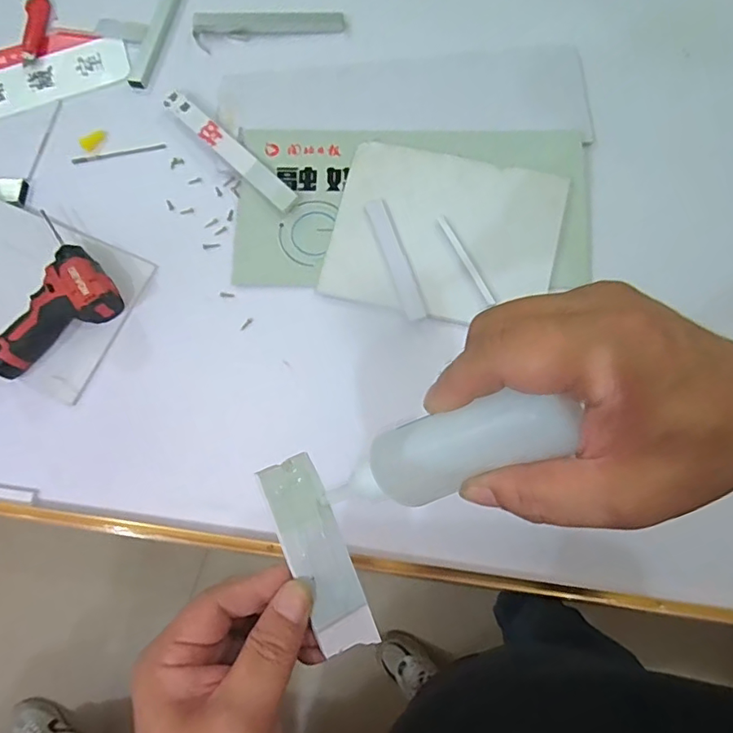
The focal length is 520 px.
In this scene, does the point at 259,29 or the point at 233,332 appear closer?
the point at 233,332

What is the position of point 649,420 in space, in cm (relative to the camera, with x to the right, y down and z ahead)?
(9.4, 1.8, 17.0)

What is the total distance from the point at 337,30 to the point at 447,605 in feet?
4.269

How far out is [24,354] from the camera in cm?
70.7

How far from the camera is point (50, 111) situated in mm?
891

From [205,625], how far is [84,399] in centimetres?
56.3

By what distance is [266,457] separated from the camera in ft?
2.248

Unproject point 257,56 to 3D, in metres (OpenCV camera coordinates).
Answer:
(-0.181, -0.518, 0.893)

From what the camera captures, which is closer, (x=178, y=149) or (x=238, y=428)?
(x=238, y=428)

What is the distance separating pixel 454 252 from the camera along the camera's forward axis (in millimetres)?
720

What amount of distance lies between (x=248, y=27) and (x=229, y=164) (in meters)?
0.297

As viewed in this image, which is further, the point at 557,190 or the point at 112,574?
the point at 112,574

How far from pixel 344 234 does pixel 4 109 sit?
2.128ft

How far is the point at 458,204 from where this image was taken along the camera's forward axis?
0.740 meters

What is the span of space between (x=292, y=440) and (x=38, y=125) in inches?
27.20

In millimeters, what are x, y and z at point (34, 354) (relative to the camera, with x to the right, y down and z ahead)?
(-451, -16, 716)

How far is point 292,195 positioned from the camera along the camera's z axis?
0.767 meters

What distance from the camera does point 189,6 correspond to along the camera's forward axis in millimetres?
932

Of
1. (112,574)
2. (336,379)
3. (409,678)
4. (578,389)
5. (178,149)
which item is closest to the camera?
(578,389)

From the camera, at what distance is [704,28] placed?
35.12 inches

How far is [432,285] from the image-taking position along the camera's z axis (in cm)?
70.6

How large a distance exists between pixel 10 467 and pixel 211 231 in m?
0.423

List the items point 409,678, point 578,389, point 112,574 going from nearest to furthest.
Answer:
point 578,389, point 409,678, point 112,574
